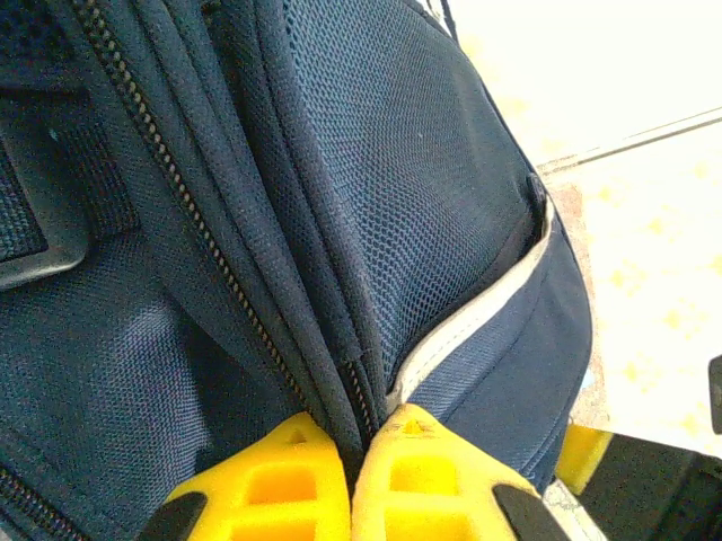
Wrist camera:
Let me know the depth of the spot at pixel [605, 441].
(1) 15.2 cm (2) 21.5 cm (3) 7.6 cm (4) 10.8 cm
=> 2
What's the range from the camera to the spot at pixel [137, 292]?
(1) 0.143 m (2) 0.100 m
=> 2
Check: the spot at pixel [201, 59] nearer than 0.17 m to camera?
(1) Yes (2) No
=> 1
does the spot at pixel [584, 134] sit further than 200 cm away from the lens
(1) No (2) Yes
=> 1
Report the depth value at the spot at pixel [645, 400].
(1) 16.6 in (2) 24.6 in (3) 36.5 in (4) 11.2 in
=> 2
